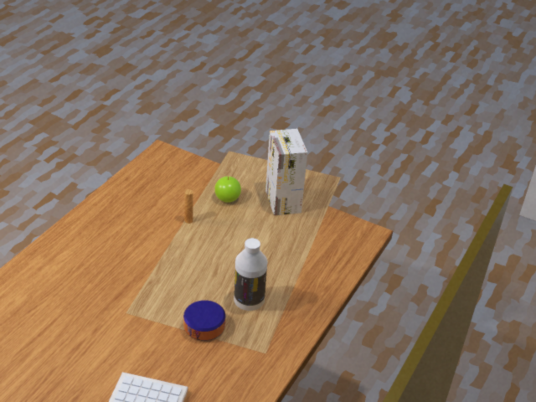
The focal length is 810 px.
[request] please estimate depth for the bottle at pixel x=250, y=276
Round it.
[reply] 1.6 m
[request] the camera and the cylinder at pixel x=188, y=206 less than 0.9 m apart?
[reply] no
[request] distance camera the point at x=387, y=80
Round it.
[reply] 3.7 m
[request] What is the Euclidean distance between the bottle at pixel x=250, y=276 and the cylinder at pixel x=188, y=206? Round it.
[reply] 0.3 m
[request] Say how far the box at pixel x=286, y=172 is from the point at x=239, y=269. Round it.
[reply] 0.3 m
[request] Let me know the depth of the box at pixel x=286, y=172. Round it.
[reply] 1.9 m
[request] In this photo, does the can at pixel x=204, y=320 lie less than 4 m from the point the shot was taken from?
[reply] yes
